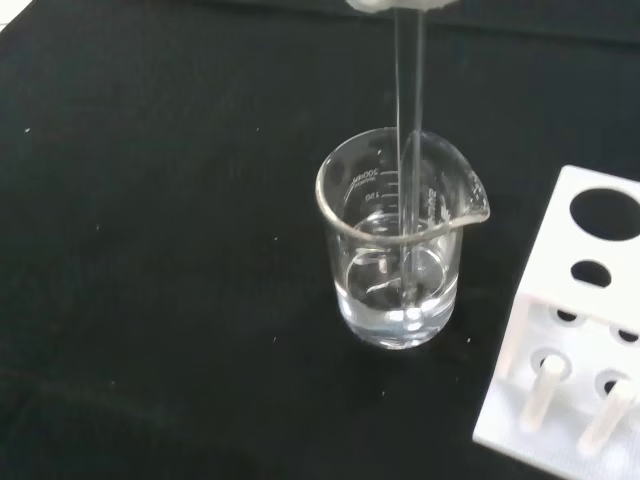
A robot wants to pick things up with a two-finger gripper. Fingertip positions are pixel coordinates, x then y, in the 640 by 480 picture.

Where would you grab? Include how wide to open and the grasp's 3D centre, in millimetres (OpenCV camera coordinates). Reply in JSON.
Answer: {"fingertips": [[306, 226], [499, 221]], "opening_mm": 90, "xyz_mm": [37, -8, 288]}

